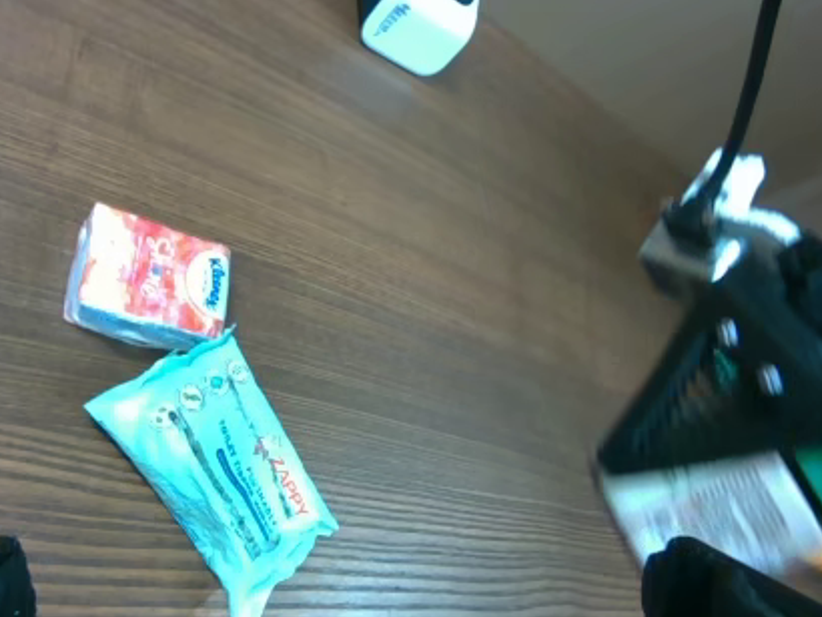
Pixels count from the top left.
How much is the width of the red-and-white packet (cm)? Format: JSON
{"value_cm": 7.2}
How far is the red-and-white packet near (149, 289) away from the teal wipes pack near (189, 419) (cm)? Format: JSON
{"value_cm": 6.4}
In this picture, how far from the camera is the teal wipes pack (cm)? Format: JSON
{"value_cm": 29.2}
